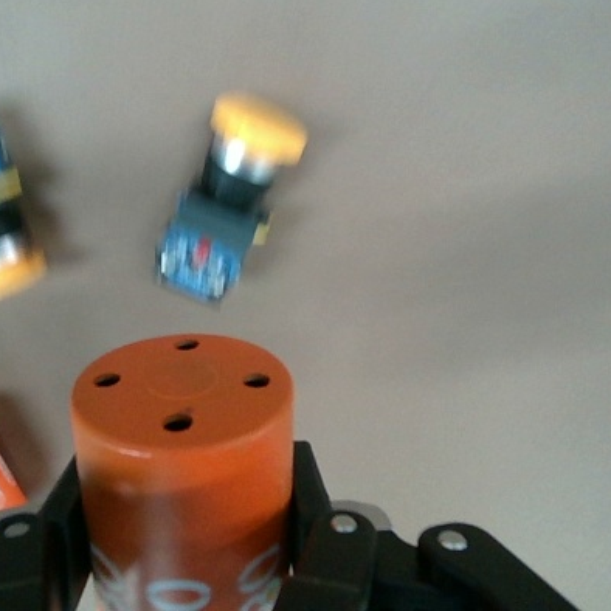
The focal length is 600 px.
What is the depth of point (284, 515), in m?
0.115
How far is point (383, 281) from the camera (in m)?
0.272
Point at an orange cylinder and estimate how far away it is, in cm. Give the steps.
Location: (179, 417)
Endpoints: (78, 472), (290, 472)
Apparent size = 290 - 78 = 212 px
Physical size: about 4.1 cm
Distance = focal length * physical size / apparent size = 600 * 4.1 / 212 = 11.6 cm
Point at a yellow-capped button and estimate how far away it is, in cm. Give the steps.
Location: (272, 137)
Endpoints: (215, 110), (303, 148)
Apparent size = sqrt((303 - 215)^2 + (148 - 110)^2) = 96 px
Physical size: about 3.6 cm
Distance = focal length * physical size / apparent size = 600 * 3.6 / 96 = 22.5 cm
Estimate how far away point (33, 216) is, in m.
0.275
